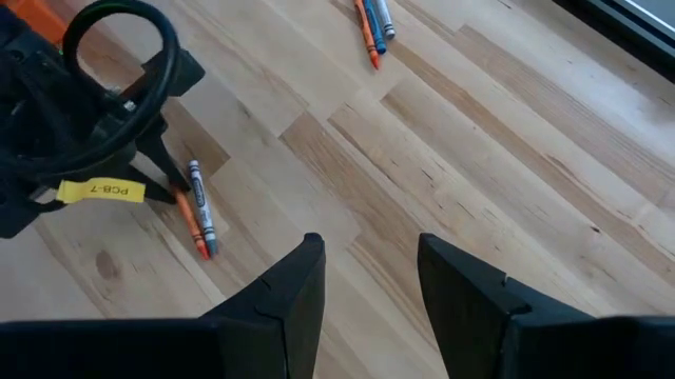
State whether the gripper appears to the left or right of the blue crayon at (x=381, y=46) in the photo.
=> Left
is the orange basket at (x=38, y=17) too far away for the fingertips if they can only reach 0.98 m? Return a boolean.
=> False
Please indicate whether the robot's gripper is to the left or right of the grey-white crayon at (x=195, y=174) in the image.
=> Right
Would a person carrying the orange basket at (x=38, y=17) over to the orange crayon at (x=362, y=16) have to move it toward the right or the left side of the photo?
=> Right
